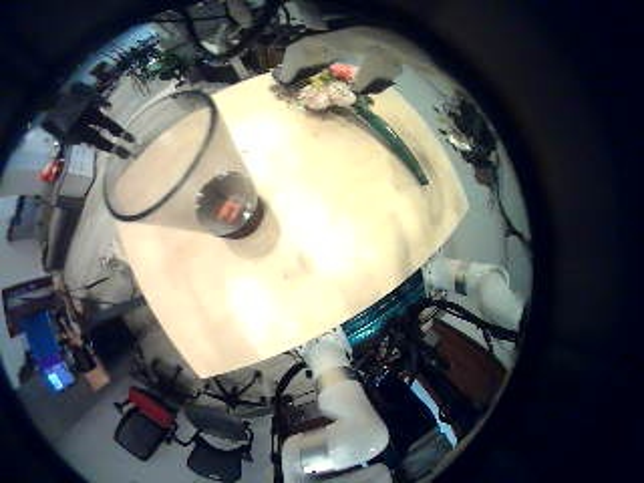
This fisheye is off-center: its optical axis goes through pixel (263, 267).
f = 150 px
Looking at the spot at pixel column 133, row 316 and the spot at pixel column 323, row 327, the one further back is the spot at pixel column 133, row 316.
The Euclidean distance from the spot at pixel column 318, row 244 to the spot at pixel column 389, row 323 measures 35.4 centimeters.
Of the spot at pixel column 188, row 302 and the spot at pixel column 318, row 244, the more remote from the camera is the spot at pixel column 188, row 302.
Of the spot at pixel column 363, row 210 and the spot at pixel column 260, row 391, the more distant from the viewpoint is the spot at pixel column 260, row 391.
The spot at pixel column 389, row 323 sits 36.0 centimeters from the camera.
The spot at pixel column 188, row 302 and the spot at pixel column 133, row 316 sit about 150.9 centimeters from each other.
The 3D distance between the spot at pixel column 363, row 210 and the spot at pixel column 323, row 327 comes to 28.8 centimeters.
